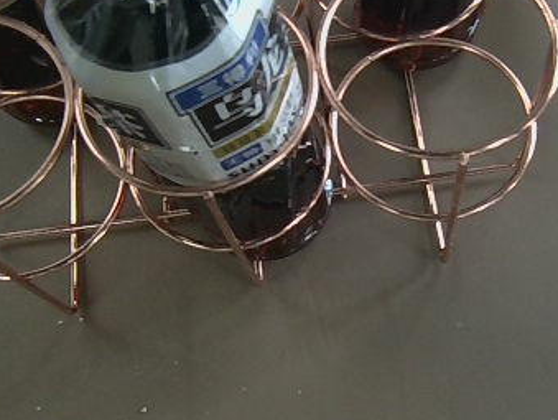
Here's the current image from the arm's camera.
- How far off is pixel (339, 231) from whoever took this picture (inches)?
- 14.7 in
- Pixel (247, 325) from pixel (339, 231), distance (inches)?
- 2.5 in
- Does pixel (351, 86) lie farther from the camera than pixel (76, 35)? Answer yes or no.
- yes
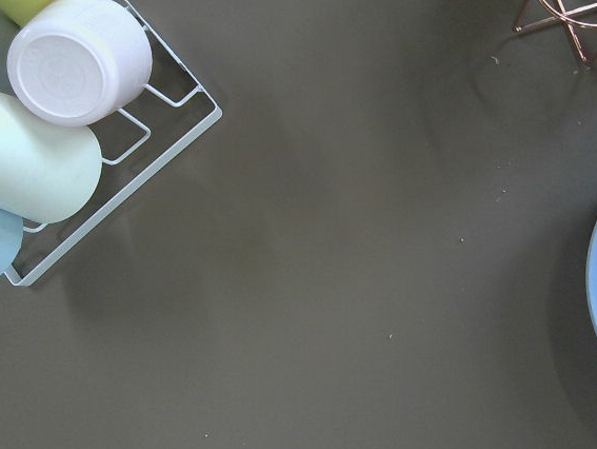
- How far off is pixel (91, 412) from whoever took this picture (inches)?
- 15.8 in
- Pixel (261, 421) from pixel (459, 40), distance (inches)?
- 13.4 in
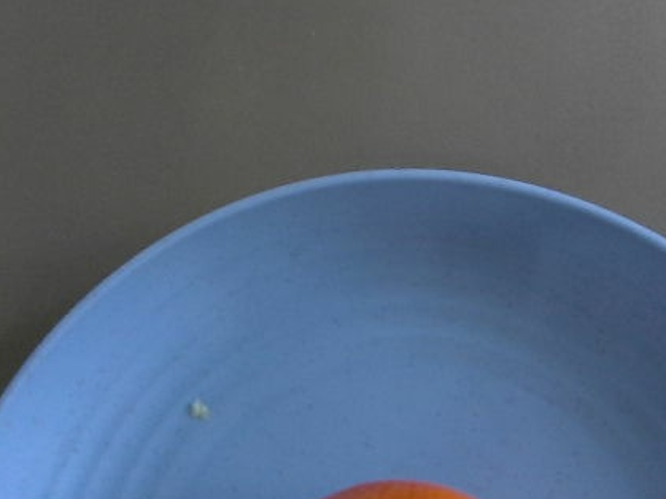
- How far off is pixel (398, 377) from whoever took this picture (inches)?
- 7.8 in
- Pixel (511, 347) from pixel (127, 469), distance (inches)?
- 4.2 in
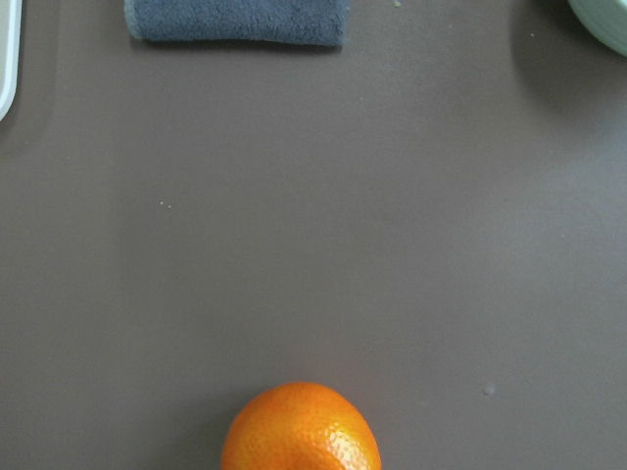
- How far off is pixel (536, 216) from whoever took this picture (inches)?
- 9.8 in
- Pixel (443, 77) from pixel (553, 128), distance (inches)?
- 2.6 in
